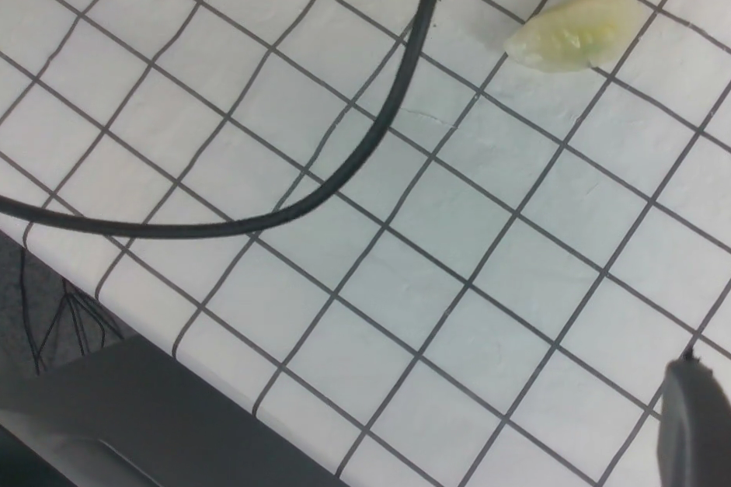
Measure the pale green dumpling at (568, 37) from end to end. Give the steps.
Physical size ≈ 6.9 cm
Edges: (510, 57), (642, 13)
Apparent size = √((642 - 510)² + (57 - 13)²) = 139 px
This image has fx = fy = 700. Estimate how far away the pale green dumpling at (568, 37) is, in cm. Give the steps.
Depth = focal length · physical size / apparent size = 700 · 6.9 / 139 = 34.7 cm
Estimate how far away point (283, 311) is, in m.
0.331
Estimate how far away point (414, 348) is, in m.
0.322
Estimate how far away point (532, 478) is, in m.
0.308
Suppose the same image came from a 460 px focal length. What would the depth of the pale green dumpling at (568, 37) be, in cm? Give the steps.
Depth = focal length · physical size / apparent size = 460 · 6.9 / 139 = 22.8 cm
